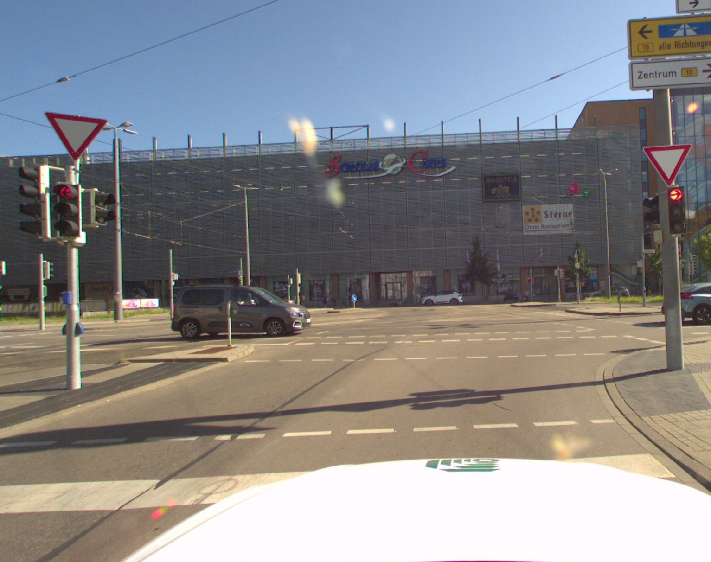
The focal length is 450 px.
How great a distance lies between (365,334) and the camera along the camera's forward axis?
1576 centimetres

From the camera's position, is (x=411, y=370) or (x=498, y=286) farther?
(x=498, y=286)

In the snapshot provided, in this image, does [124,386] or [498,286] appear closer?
[124,386]

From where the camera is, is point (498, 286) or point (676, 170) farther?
point (498, 286)

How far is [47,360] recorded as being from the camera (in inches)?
492

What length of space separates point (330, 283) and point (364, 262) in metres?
6.05

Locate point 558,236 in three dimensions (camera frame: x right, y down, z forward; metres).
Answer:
(27.73, -6.12, 57.28)

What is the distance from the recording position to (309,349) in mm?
11947

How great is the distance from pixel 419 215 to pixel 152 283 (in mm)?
40192

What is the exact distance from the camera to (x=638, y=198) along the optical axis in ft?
195

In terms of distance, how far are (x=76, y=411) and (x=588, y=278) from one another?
61.3 m

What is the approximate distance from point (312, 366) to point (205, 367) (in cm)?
216

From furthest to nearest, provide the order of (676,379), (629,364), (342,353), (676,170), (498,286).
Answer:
(498,286) → (342,353) → (629,364) → (676,170) → (676,379)

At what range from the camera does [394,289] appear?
217 feet

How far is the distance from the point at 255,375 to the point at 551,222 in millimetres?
57366

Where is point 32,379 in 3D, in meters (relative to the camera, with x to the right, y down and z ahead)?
(-5.53, 1.75, 9.49)

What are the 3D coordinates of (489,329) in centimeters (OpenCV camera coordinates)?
(488, 172, 1561)

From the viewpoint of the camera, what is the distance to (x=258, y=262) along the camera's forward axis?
227 ft

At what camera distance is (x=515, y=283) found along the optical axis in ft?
195

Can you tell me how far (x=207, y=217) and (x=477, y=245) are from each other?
51883 mm

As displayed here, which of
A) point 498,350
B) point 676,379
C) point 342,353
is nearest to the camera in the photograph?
point 676,379

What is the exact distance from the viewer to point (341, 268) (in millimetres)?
65891

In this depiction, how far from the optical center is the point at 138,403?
6.96 metres
